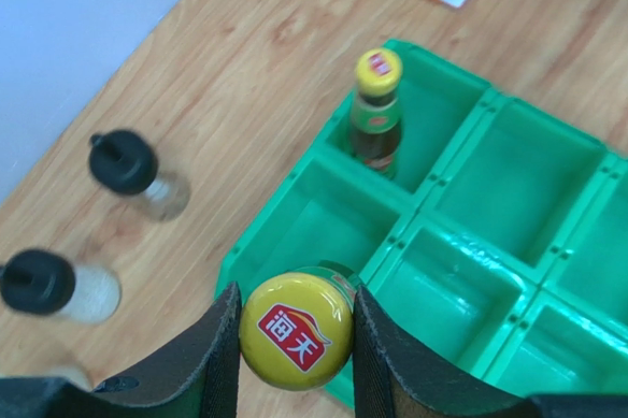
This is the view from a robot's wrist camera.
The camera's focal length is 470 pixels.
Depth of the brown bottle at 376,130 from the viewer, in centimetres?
38.7 cm

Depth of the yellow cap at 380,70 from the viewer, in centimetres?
33.4 cm

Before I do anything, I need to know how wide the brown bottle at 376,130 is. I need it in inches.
1.6 in

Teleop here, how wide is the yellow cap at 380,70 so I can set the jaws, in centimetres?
3.2 cm

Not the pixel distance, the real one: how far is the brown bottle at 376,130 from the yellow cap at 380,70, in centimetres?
6.2 cm

